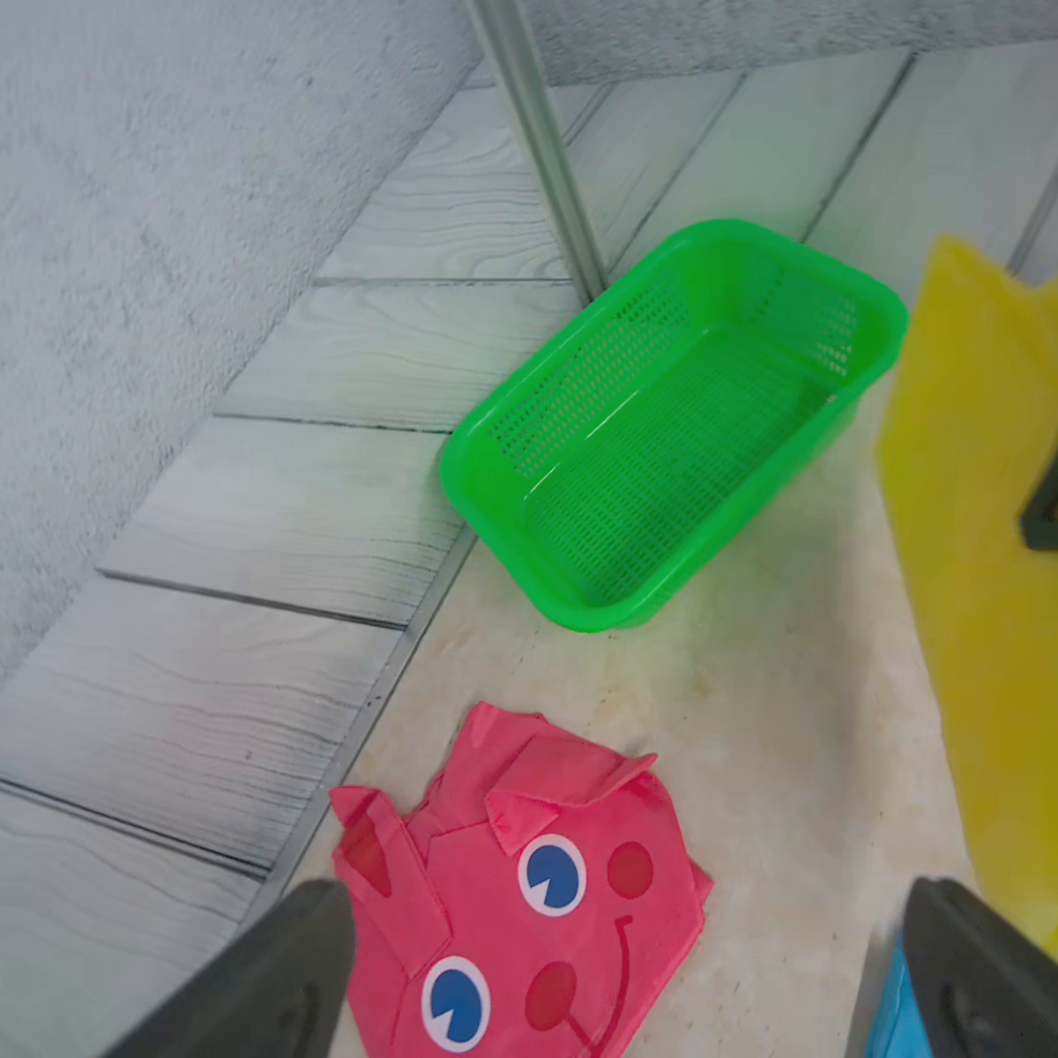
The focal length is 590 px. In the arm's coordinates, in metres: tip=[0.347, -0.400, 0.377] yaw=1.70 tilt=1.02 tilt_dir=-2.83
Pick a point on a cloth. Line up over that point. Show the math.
Cloth: at (532, 890)
Where the gripper would land: (761, 916)
Offset right in the picture: about -0.159 m
Offset up in the picture: about 0.016 m
Picture right, in the arm's axes = (cos(yaw), sin(yaw)) = (cos(1.70), sin(1.70)) = (-0.129, 0.992)
Picture up, in the arm's axes = (-sin(yaw), cos(yaw)) = (-0.992, -0.129)
Move = offset right * picture right + offset up * picture up = -0.159 * (-0.129, 0.992) + 0.016 * (-0.992, -0.129) = (0.005, -0.160) m
Goal = tip + move = (0.347, -0.400) + (0.005, -0.160) = (0.352, -0.560) m
Distance to move = sqrt(0.005^2 + (-0.160)^2) = 0.160 m
Lined up already (within 0.02 m)? 0.160 >= 0.02, so no
